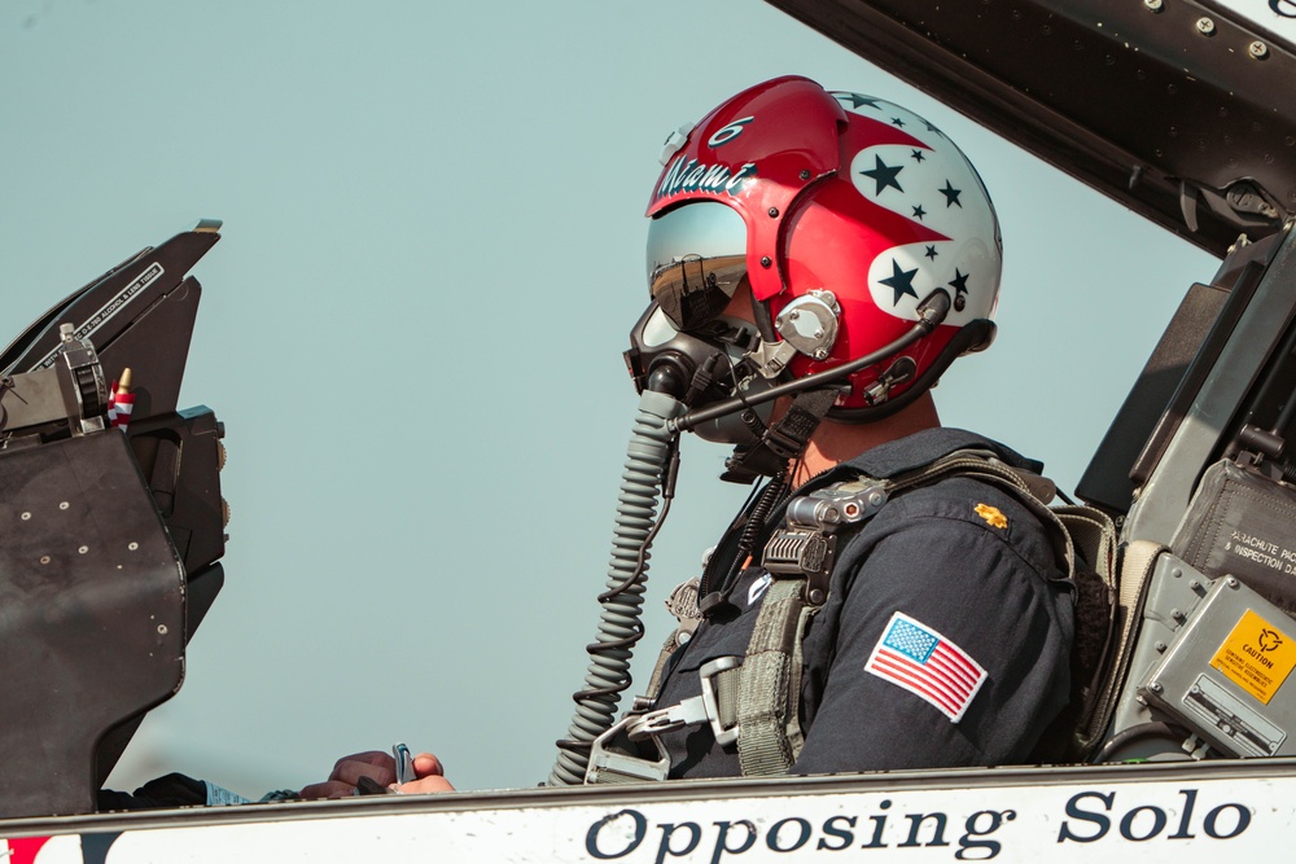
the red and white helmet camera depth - 1.94 m
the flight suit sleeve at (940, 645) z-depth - 1.63 m
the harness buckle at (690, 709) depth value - 1.75 m
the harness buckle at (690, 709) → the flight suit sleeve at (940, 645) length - 0.23 m
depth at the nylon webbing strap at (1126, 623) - 1.76 m
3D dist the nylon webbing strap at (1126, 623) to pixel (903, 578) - 0.21 m
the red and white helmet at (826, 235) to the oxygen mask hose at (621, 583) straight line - 0.35 m
